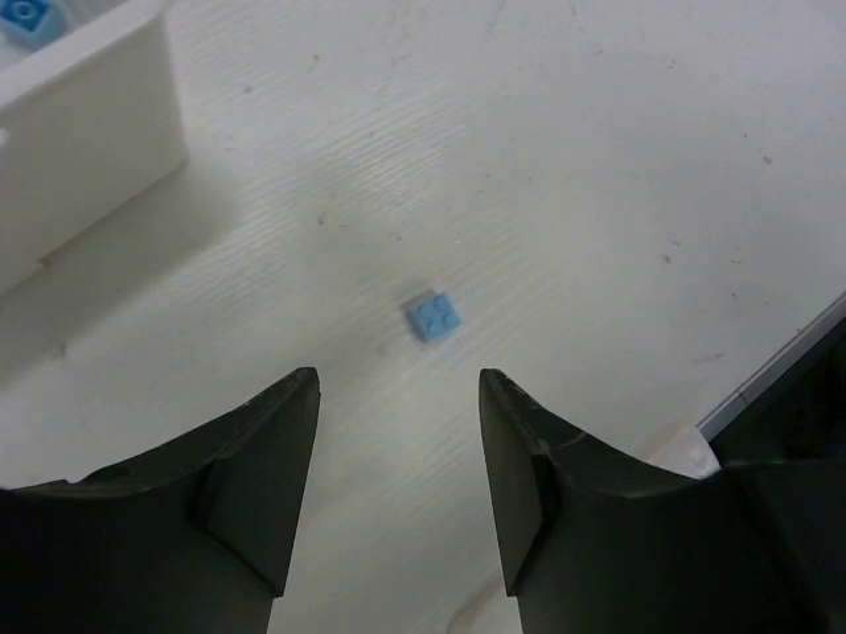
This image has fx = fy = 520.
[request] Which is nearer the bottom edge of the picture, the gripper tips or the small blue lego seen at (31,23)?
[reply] the gripper tips
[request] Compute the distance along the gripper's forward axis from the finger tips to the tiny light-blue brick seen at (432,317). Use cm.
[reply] 5.6
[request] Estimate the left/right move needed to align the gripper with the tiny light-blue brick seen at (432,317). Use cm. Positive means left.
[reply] -0.9
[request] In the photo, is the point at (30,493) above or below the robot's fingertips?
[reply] below
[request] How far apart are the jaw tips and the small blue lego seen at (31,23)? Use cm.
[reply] 18.9
